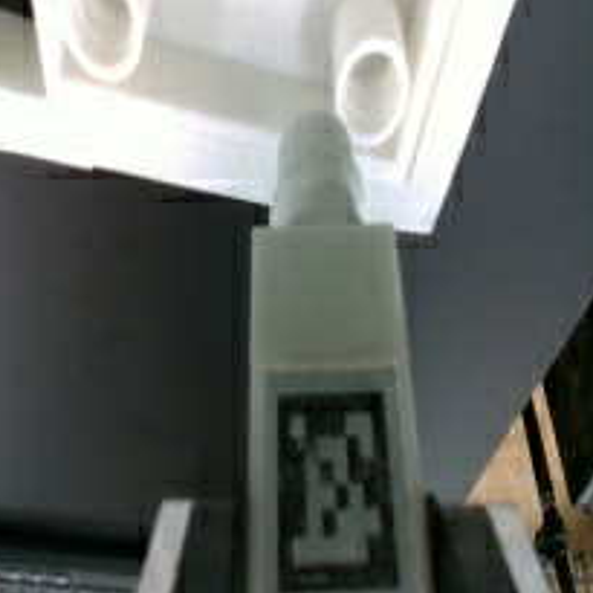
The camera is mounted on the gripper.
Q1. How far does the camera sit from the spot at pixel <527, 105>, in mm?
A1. 243 millimeters or so.

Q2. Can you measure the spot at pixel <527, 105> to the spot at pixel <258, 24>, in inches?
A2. They're about 5.7 inches apart.

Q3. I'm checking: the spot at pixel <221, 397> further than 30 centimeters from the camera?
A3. yes

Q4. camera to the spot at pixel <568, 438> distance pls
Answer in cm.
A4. 109.3 centimeters.

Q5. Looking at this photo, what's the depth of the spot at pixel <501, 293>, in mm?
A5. Around 311 millimeters.

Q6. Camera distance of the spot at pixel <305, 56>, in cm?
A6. Approximately 22.2 centimeters.

